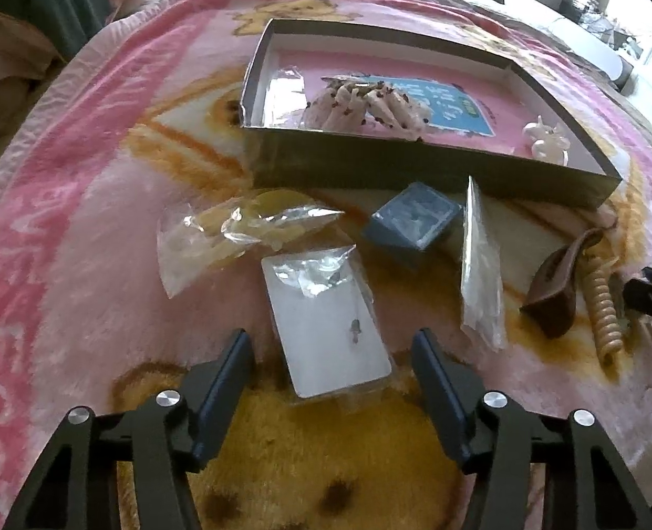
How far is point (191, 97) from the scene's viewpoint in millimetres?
235

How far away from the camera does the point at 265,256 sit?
150mm

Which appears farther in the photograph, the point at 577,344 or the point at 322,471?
the point at 577,344

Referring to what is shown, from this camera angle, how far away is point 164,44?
300mm

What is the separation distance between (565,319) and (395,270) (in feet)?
0.30

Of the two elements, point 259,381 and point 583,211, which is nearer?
point 259,381

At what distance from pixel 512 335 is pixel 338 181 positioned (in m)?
0.12

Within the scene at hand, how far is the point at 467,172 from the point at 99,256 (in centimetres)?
21.4

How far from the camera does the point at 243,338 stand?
10.9 cm

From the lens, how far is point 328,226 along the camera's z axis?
0.15 meters

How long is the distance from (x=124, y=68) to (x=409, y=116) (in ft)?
1.07

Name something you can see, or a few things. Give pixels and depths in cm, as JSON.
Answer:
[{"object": "blanket", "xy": [84, 259], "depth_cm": 14.3}, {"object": "white card packet", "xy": [326, 327], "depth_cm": 12.5}]

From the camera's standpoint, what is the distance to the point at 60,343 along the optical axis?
0.12 metres

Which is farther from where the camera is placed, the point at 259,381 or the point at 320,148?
the point at 320,148

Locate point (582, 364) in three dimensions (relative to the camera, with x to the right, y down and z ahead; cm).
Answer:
(13.8, 5.5, 12.8)

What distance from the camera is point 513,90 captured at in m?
0.31

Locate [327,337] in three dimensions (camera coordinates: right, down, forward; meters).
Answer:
(0.001, 0.028, 0.123)

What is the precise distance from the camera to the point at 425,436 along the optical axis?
0.11m
